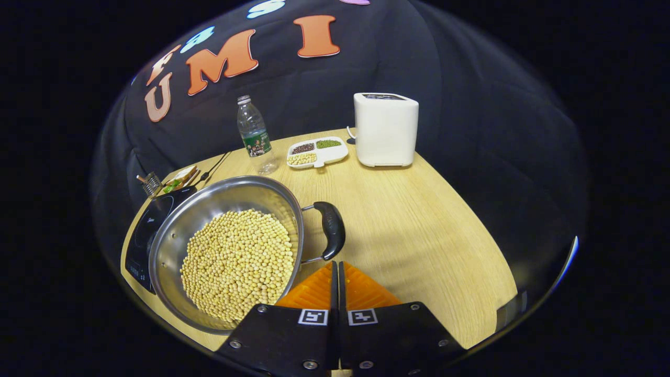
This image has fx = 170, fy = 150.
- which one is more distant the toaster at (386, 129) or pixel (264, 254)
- Farther: the toaster at (386, 129)
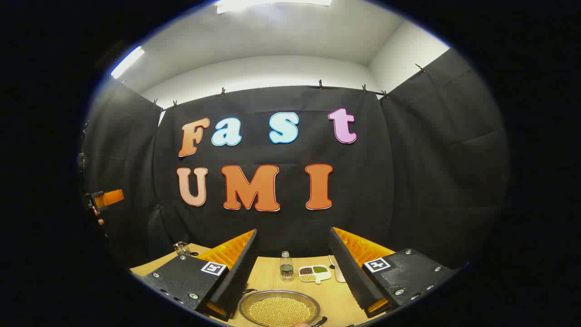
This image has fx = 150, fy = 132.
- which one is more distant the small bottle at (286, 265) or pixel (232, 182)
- Farther: pixel (232, 182)
